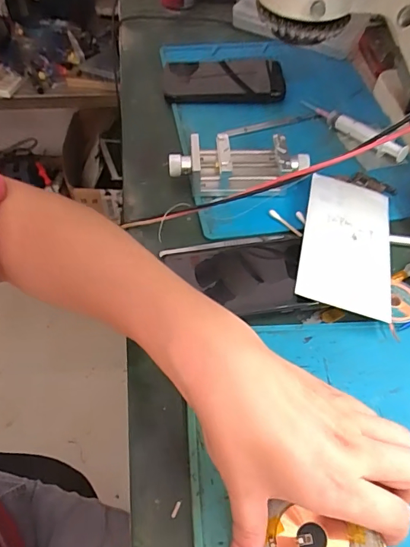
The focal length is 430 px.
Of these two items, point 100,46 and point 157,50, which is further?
point 100,46

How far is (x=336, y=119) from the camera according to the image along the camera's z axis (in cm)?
51.6

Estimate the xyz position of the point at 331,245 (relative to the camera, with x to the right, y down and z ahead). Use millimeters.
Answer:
(113, -21, 393)

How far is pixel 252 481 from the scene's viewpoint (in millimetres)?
217

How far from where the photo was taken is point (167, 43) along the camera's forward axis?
627mm

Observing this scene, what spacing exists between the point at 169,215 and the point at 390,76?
34.1 centimetres

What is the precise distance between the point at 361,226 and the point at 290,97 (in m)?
0.232

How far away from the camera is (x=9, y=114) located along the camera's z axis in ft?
4.458

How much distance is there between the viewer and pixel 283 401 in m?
0.216

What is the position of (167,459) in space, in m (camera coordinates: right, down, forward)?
(-0.026, 0.130, 0.284)

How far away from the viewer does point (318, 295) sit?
35.0 cm

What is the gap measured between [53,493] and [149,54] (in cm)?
58.2

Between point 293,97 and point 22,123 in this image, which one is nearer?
point 293,97

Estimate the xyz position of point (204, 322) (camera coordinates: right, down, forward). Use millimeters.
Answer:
(0, 28, 230)

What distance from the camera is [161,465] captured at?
28.2 cm

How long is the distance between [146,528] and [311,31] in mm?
418

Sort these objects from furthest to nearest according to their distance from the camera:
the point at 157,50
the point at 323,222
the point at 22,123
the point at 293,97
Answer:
the point at 22,123
the point at 157,50
the point at 293,97
the point at 323,222

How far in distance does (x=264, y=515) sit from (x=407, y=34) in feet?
1.387

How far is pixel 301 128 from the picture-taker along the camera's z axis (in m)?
0.539

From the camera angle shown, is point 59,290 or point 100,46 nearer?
point 59,290

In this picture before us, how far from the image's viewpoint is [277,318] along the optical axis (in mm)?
363

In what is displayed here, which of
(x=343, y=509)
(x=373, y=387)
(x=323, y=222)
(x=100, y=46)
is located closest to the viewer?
(x=343, y=509)

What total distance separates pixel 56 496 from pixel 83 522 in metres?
0.061
